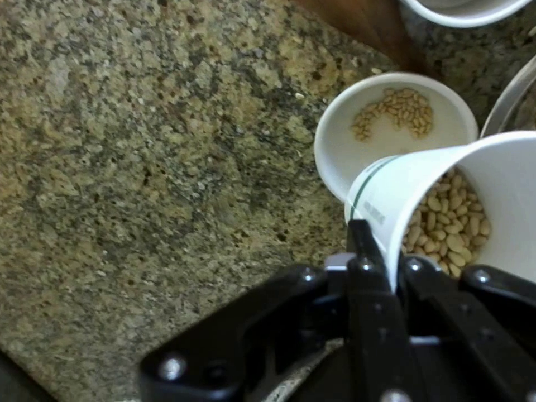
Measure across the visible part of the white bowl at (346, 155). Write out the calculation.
Actual size ≈ 12.1 cm
Opposite edges: (315, 158), (455, 93)
Size in pixels = √((455 - 315)² + (158 - 93)²) = 154 px
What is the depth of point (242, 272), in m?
0.55
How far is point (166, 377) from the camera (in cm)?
8.3
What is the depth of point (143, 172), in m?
0.49
